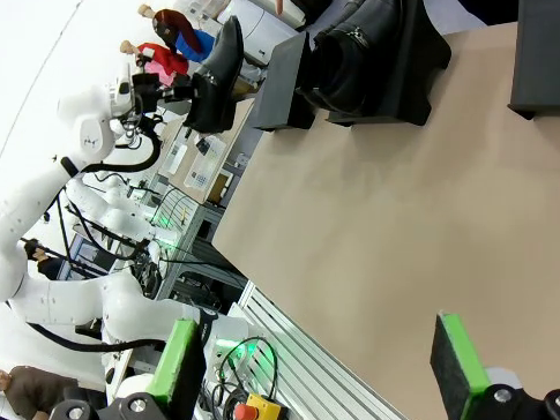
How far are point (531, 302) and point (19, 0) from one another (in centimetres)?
416.0

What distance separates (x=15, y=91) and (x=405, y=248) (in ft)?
12.27

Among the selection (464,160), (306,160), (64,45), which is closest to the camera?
(464,160)

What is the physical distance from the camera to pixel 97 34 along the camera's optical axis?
3286 mm

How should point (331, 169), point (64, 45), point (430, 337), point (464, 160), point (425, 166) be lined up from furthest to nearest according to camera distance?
point (64, 45), point (331, 169), point (425, 166), point (464, 160), point (430, 337)

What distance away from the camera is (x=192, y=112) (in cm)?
91.8

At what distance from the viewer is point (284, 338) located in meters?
0.96

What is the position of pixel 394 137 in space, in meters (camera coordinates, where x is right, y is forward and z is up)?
(0.197, 0.697, 0.125)

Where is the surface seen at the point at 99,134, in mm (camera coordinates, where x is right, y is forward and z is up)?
(-388, 834, 162)

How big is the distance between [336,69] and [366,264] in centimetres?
33.0

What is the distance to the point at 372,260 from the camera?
0.61 m

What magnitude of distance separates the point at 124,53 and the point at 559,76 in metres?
3.71

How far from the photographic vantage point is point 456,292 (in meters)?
0.46

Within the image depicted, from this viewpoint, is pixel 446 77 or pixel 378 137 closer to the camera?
pixel 446 77

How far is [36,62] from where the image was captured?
3.12 m

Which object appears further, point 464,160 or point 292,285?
point 292,285

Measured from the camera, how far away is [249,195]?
1138 mm

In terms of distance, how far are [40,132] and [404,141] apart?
139.25 inches

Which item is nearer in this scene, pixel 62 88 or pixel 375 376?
pixel 375 376

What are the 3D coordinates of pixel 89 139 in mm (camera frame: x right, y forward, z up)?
(-410, 828, 152)

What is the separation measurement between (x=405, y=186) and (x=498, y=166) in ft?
0.54

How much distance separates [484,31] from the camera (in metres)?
0.60

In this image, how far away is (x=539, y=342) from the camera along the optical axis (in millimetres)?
346
